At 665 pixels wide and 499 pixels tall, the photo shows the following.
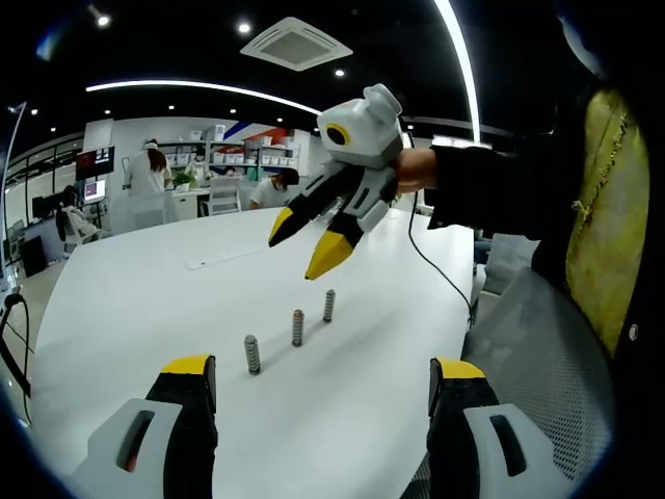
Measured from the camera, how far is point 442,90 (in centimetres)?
258.8

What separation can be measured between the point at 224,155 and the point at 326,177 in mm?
5782

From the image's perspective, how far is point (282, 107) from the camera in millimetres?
4696

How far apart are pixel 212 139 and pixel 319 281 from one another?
5694 mm

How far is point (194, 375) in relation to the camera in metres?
0.07

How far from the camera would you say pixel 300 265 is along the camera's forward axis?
567mm

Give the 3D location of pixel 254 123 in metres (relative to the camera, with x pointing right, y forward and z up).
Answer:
(-2.048, 5.048, 3.789)

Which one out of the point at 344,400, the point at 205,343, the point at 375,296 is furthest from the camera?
the point at 375,296

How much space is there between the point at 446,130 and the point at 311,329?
574.5cm

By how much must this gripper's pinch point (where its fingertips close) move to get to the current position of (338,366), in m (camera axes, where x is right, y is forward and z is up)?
(0.011, 0.151, -0.083)

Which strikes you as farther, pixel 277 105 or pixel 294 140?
pixel 294 140

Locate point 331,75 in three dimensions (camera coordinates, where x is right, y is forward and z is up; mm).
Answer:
(80, 2910, 3275)

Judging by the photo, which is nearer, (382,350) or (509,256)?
(382,350)

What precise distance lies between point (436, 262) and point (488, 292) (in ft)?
2.34

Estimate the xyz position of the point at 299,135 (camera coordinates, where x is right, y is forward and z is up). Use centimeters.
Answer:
(-85.2, 596.9, 378.8)

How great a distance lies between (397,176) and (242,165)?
565.0cm

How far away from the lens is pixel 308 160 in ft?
21.09

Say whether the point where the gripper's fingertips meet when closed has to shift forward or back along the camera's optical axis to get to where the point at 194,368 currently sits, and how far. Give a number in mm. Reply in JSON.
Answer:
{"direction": "back", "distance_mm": 40}

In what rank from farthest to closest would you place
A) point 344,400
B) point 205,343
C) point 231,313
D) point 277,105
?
1. point 277,105
2. point 231,313
3. point 205,343
4. point 344,400

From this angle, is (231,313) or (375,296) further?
(375,296)

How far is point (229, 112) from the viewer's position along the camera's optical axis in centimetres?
429.8

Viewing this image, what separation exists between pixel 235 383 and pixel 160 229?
898mm

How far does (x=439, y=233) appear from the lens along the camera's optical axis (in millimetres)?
1194

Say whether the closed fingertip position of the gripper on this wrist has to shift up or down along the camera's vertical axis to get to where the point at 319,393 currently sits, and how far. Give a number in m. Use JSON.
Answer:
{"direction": "down", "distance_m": 0.098}

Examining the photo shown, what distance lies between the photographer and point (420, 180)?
0.752 feet

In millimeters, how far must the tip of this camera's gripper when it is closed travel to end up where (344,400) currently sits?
145

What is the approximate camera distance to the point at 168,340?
0.25m
